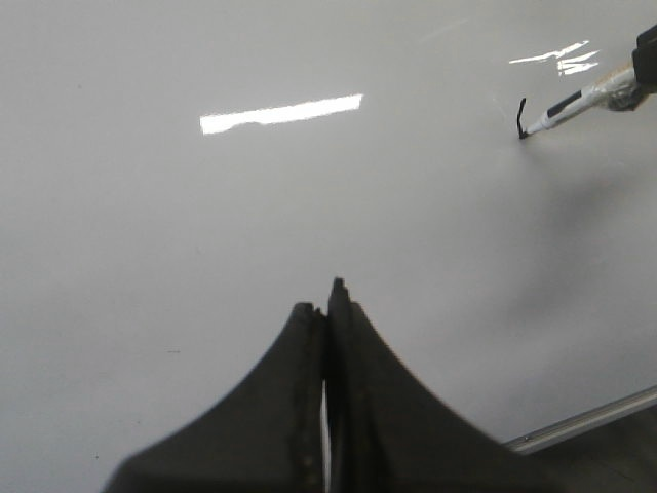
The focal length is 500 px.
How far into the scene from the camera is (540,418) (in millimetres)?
444

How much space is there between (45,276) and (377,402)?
12.10 inches

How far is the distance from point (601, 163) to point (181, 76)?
342 millimetres

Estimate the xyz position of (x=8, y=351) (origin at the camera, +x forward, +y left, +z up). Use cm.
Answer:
(31.8, 20.1, -8.0)

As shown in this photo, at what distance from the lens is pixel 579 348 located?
1.462 ft

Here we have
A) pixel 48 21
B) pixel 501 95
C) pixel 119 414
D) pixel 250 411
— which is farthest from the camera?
pixel 501 95

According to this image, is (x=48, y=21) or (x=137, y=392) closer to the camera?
(x=48, y=21)

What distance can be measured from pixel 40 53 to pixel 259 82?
0.435ft

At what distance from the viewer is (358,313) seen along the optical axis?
113 millimetres

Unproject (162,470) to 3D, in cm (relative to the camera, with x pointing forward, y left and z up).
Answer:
(5.3, 1.7, -2.6)

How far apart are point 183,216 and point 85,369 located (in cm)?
11.8

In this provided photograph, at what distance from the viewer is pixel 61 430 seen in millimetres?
332

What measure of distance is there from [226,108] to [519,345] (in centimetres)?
30.6

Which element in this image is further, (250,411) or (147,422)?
(147,422)

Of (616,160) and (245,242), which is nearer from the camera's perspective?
(245,242)

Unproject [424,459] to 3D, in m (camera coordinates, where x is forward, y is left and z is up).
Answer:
(0.060, -0.011, -0.028)

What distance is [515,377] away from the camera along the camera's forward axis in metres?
0.432

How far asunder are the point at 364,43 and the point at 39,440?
1.137 feet

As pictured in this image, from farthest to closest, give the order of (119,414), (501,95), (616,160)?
1. (616,160)
2. (501,95)
3. (119,414)

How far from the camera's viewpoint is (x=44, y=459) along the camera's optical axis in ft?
1.088

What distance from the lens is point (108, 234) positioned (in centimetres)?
32.9

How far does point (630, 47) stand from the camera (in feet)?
1.384

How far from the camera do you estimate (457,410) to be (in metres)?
0.420
